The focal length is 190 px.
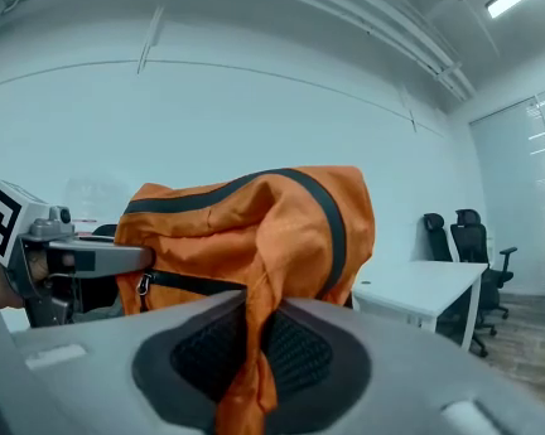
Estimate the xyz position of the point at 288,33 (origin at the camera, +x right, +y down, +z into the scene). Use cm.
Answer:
(17.6, -157.5, 121.6)

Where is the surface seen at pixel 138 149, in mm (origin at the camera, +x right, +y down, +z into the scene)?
(-692, -342, 803)

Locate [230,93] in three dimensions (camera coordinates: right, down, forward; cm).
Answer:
(-24.9, -75.2, 99.9)

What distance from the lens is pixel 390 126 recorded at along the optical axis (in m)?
1.549

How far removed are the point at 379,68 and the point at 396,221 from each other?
1687 millimetres

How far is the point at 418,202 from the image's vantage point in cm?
161.6

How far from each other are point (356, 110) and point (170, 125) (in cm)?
141.9

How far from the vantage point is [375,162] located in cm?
141.2

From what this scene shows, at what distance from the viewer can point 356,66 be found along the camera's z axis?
1.479 metres

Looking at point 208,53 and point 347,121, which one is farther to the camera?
point 347,121

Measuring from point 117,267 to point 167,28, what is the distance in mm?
1665

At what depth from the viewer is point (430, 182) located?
175.2 centimetres

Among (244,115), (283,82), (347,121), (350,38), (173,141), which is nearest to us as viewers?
(173,141)

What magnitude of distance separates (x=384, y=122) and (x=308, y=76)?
834 mm

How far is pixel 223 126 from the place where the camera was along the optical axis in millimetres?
977

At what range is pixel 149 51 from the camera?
0.805 m

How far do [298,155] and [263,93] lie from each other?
47.2 cm

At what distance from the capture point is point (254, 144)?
40.87 inches

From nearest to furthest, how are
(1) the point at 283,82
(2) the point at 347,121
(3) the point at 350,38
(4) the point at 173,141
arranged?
(4) the point at 173,141 < (1) the point at 283,82 < (2) the point at 347,121 < (3) the point at 350,38

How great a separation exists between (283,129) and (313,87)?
50.6cm

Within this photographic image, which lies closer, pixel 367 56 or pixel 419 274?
pixel 419 274

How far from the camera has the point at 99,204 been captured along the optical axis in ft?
1.870

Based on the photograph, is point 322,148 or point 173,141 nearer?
point 173,141
